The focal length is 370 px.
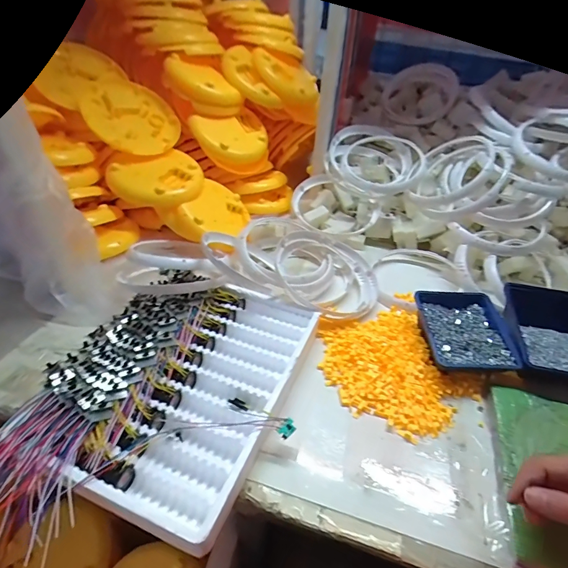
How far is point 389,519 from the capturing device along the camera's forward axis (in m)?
0.375

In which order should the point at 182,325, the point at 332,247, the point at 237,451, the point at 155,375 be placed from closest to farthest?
the point at 237,451
the point at 155,375
the point at 182,325
the point at 332,247

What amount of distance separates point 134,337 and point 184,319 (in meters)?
0.076

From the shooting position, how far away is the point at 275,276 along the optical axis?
0.637m

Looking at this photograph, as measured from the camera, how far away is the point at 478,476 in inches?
16.26

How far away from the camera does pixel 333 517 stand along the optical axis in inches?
14.69

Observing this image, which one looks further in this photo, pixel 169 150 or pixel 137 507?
pixel 169 150

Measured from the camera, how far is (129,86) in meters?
0.781

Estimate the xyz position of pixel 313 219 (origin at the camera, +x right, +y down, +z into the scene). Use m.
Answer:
(0.062, -0.136, 0.766)

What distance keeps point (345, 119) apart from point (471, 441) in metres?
0.788

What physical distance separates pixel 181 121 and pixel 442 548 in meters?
0.855

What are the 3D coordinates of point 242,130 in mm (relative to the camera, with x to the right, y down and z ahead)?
(-94, -349, 832)

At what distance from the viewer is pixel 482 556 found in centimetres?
35.3

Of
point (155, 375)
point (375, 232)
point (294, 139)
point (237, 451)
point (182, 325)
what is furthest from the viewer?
point (294, 139)

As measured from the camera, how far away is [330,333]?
58.1 centimetres

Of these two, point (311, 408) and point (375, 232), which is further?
point (375, 232)

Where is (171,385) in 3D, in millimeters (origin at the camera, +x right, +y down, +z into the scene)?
(-141, 127, 457)

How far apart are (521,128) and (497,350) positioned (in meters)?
0.473

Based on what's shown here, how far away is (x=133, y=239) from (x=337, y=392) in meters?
0.494

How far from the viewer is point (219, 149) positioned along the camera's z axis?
2.545 ft

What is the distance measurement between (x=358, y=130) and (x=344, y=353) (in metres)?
0.548

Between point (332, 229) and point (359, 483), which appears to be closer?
point (359, 483)

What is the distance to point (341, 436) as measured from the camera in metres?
0.446
